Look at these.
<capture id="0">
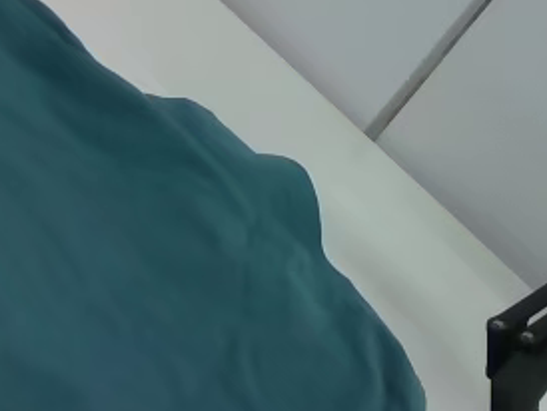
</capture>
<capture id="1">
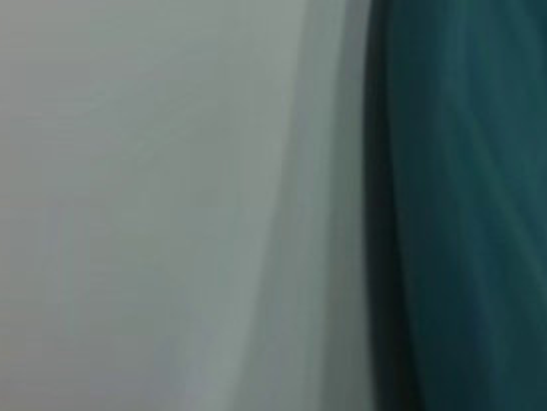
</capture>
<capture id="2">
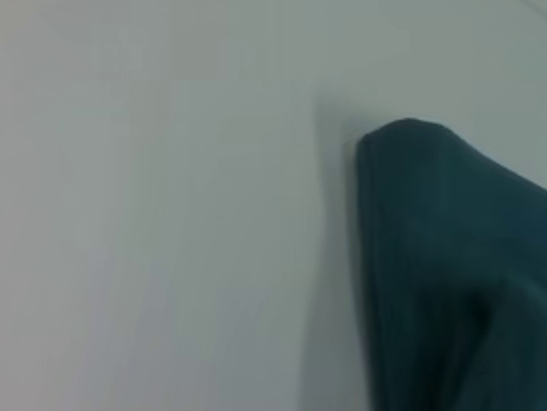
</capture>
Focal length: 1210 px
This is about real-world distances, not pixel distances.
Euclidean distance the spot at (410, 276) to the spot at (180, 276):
52 mm
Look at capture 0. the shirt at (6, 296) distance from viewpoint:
416 mm
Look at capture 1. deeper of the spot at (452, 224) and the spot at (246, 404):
the spot at (452, 224)
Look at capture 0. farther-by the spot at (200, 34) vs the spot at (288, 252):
258 mm
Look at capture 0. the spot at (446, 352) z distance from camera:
644 mm
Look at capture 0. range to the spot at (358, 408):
501 mm
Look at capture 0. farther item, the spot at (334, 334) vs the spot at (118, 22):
the spot at (118, 22)
